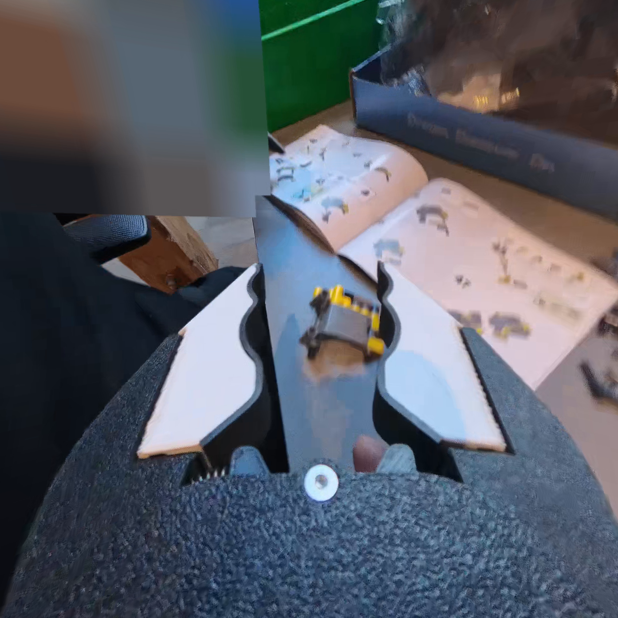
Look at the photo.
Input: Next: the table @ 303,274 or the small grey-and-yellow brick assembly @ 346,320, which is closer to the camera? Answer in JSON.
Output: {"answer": "small grey-and-yellow brick assembly"}
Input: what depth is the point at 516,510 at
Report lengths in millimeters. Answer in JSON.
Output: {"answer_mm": 52}
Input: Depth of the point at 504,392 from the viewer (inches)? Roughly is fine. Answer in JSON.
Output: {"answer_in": 3}
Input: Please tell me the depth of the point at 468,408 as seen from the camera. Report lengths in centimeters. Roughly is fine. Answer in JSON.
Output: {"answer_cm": 7}
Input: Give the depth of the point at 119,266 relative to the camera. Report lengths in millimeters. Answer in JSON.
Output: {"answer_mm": 1336}
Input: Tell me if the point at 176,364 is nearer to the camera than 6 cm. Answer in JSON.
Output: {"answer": false}
